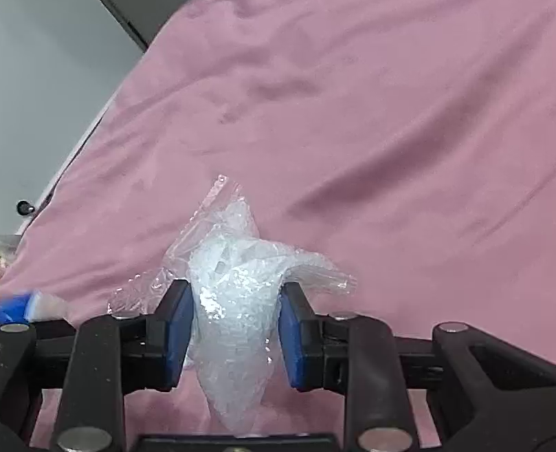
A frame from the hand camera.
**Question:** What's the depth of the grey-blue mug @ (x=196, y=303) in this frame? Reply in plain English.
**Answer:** I don't see the grey-blue mug anywhere in the frame.

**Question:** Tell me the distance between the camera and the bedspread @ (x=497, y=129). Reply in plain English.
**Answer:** About 23.9 cm from the camera.

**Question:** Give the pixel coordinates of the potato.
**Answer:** I don't see the potato anywhere in the frame.

